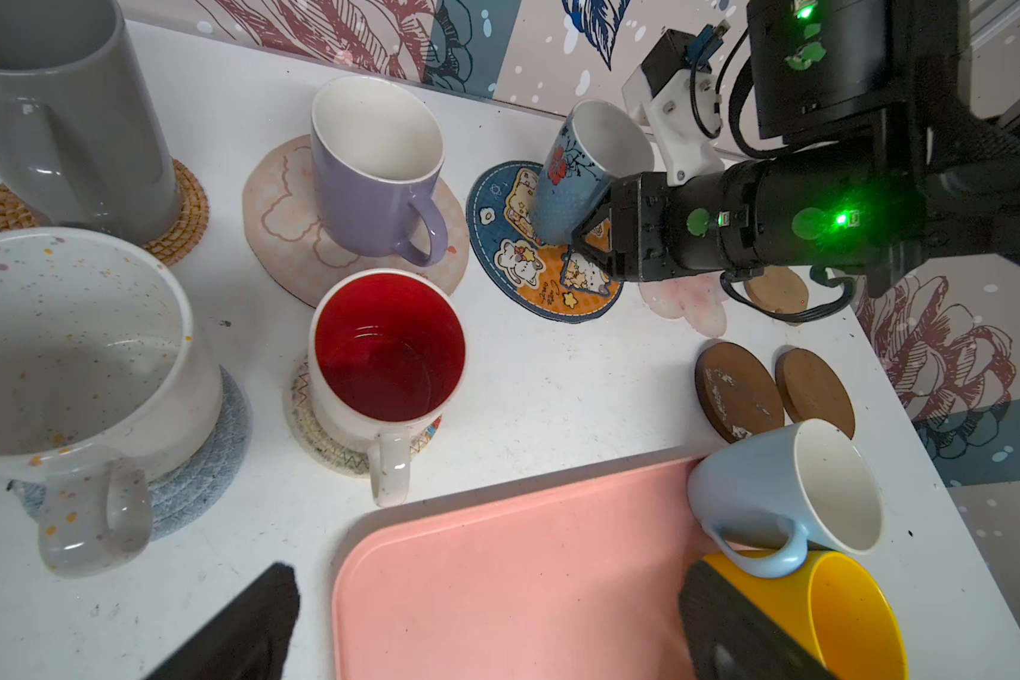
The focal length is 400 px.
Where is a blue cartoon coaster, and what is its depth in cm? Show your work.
Location: (546, 277)
Endpoints: (483, 174), (583, 321)
Apparent span = sqrt((583 - 483)^2 + (321 - 174)^2) = 178 px
True span: about 17.0 cm
Depth = focal length * true span / apparent span = 400 * 17.0 / 178 = 38.2 cm
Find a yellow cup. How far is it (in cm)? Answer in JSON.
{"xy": [829, 605], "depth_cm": 27.6}
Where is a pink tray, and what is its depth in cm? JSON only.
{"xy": [507, 608], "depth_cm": 26.3}
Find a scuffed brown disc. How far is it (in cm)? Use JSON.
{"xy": [737, 391], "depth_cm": 41.3}
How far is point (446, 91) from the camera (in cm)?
47.2
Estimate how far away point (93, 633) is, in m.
0.193
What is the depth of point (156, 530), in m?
0.212
